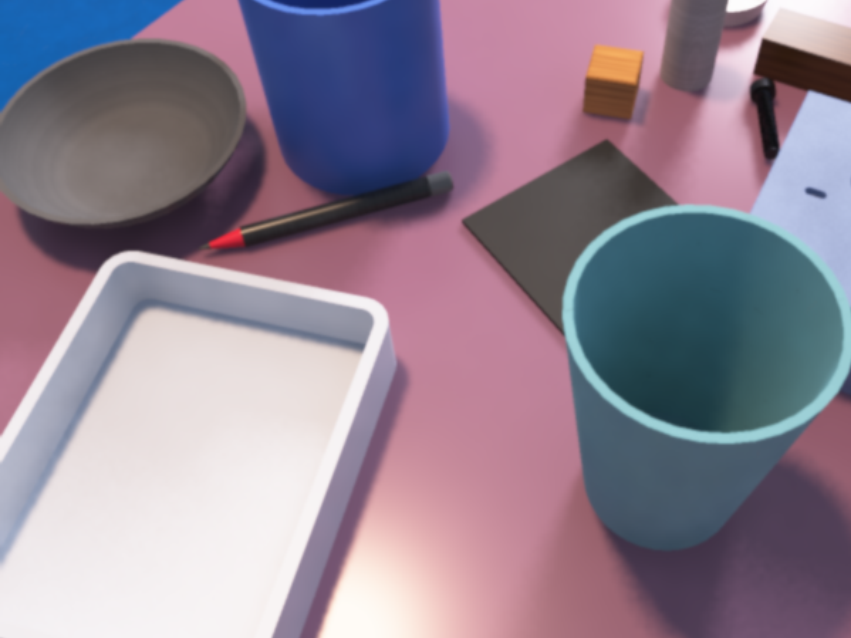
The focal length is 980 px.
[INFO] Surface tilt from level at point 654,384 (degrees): 83
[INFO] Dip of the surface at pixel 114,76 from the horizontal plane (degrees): 50
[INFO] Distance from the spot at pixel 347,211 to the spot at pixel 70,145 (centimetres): 14.9
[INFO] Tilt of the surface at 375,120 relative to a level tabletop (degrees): 90
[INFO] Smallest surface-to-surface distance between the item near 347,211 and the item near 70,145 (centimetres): 2.0
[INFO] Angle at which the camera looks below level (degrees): 56
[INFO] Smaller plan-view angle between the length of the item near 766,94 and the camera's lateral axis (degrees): 85
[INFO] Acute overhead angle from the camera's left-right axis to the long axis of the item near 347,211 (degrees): 17
